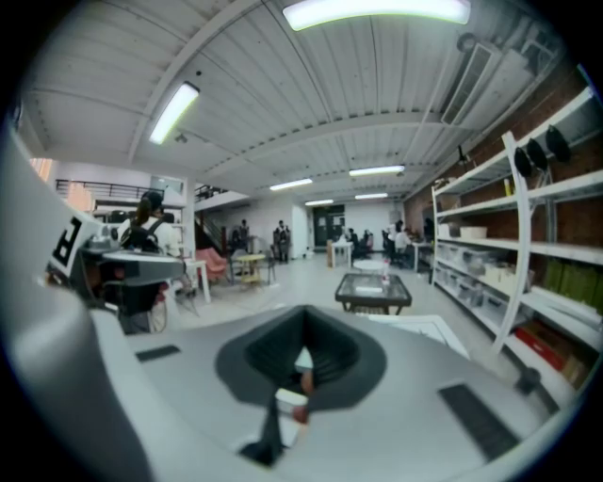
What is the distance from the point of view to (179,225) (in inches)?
94.29

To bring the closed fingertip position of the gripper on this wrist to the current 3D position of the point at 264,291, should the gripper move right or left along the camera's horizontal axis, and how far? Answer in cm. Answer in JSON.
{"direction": "left", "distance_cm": 87.1}

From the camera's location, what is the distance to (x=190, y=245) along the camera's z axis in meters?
2.83

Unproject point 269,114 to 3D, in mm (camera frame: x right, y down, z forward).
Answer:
(-545, -1863, 1720)

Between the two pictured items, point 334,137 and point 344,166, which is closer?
point 334,137

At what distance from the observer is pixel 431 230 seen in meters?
3.23

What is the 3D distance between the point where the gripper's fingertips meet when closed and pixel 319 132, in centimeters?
261.8

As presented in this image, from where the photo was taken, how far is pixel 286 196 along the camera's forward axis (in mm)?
5579

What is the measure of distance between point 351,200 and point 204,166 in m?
5.53

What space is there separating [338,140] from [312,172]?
1.67 m

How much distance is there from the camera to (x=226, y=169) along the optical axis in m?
3.05

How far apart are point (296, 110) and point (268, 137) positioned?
33.44 inches

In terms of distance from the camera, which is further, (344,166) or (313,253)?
(313,253)

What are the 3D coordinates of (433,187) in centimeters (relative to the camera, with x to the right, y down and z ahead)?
(266.2, -102.1, 225.8)

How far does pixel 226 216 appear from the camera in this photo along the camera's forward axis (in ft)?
21.09

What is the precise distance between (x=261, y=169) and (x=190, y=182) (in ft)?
6.28

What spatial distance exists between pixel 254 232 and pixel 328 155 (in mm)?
4466

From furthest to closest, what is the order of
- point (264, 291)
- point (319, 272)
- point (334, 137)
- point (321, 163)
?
point (319, 272), point (321, 163), point (264, 291), point (334, 137)

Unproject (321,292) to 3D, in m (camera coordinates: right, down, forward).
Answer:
(0.322, 1.119, 2.727)

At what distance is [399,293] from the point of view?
1011mm

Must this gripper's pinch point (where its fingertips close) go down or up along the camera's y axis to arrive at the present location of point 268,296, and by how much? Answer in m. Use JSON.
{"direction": "down", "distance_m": 1.112}

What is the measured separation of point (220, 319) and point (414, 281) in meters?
3.79

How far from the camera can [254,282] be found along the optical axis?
10.940 ft

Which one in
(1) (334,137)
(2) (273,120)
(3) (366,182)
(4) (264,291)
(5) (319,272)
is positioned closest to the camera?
(2) (273,120)

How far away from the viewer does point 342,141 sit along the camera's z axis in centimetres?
251.4

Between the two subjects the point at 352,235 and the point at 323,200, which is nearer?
the point at 352,235

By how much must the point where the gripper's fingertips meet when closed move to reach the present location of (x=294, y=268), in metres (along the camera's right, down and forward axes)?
(-0.367, 1.004, 4.481)
